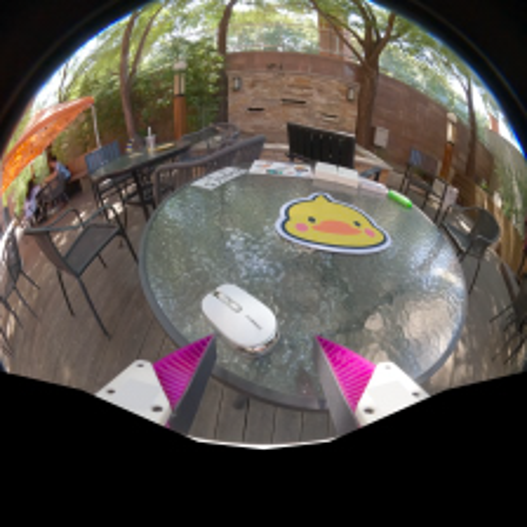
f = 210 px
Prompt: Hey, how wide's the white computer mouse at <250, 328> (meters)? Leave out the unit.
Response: 0.054

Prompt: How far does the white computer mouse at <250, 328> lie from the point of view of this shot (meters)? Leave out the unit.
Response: 0.212

